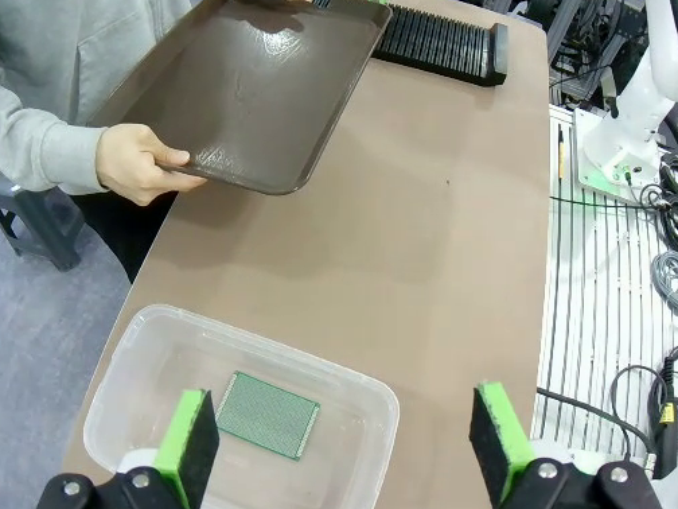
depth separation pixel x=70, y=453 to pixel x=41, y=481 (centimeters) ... 69.6
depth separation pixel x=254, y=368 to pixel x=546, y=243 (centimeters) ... 13.3
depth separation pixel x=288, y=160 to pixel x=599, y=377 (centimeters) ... 23.8
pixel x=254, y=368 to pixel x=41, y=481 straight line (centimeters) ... 120.3
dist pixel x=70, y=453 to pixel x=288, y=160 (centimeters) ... 47.6
